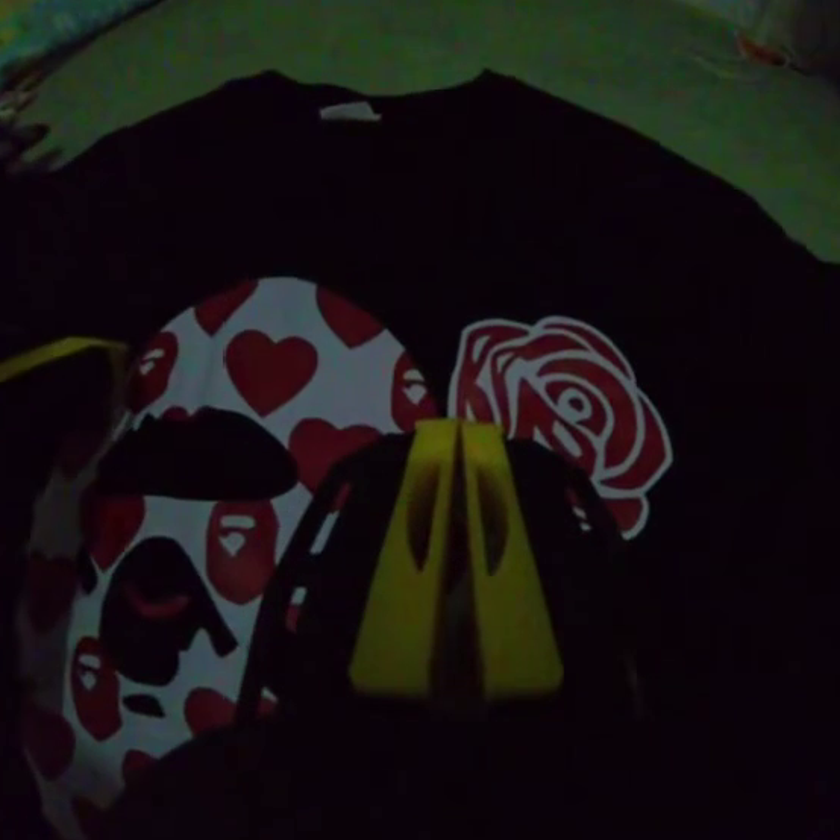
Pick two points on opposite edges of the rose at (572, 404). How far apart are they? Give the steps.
Physical size ≈ 13.2 cm
Opposite edges: (466, 329), (666, 471)
Size in pixels = √((666 − 466)² + (471 − 329)²) = 245 px
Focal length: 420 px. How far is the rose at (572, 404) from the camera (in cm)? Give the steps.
Depth = focal length × physical size ÷ size in pixels = 420 × 13.2 ÷ 245 = 22.6 cm
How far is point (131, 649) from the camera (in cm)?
15.7
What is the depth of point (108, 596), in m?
0.164
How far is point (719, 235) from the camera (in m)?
0.264
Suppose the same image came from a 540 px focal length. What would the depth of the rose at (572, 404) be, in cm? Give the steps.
Depth = focal length × physical size ÷ size in pixels = 540 × 13.2 ÷ 245 = 29.1 cm
